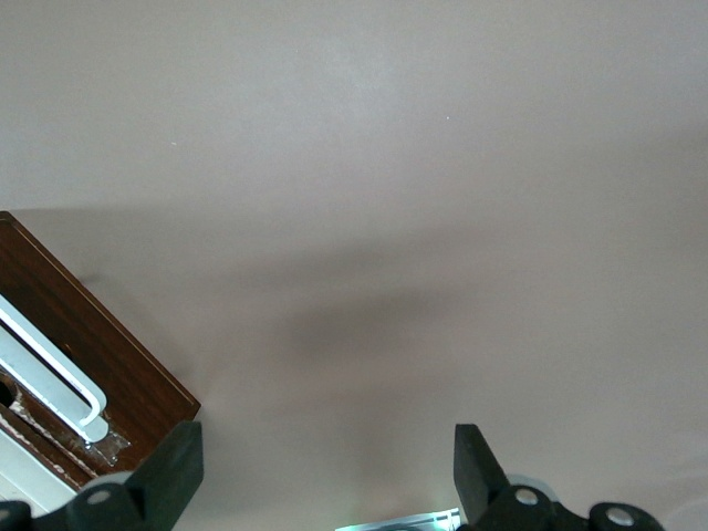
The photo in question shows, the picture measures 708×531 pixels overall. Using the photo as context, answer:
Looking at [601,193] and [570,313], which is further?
[570,313]

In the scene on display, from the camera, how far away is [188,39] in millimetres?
492

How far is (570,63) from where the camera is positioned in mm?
510

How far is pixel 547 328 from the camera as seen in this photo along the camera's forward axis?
0.606m

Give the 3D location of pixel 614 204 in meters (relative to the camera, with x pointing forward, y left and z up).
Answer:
(0.559, -0.338, 0.088)

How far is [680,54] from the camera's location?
1.677ft

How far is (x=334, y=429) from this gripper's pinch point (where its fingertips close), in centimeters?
51.5

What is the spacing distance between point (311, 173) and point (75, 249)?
1.066 feet

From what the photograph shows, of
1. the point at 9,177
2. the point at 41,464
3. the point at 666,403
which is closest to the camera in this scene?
the point at 41,464

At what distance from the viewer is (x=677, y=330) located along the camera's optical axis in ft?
2.010

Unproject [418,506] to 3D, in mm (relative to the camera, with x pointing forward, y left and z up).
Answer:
(687, -99, -378)

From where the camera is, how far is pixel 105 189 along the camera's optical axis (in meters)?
0.538

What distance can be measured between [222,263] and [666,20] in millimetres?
612

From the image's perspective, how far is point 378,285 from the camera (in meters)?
0.582

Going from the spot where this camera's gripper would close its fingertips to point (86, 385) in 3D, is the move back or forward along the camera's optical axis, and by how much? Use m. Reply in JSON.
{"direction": "forward", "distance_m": 0.262}

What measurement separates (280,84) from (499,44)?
0.263 metres

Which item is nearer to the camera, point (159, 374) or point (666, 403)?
point (159, 374)

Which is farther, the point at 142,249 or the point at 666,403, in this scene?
the point at 666,403

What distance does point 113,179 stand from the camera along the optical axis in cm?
53.5

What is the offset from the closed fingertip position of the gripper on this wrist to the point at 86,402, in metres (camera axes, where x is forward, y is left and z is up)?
(0.283, 0.271, -0.085)

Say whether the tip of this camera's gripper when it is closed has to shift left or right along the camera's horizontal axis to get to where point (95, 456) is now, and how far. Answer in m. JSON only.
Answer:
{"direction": "left", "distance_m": 0.251}

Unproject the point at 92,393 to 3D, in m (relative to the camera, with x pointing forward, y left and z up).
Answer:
(0.425, 0.264, -0.122)

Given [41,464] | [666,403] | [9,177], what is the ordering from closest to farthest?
[41,464]
[9,177]
[666,403]

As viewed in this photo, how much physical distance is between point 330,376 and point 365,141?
0.329m

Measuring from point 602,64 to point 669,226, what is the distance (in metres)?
0.232

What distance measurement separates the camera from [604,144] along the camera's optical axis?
0.538 metres

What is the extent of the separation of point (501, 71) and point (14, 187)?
2.021ft
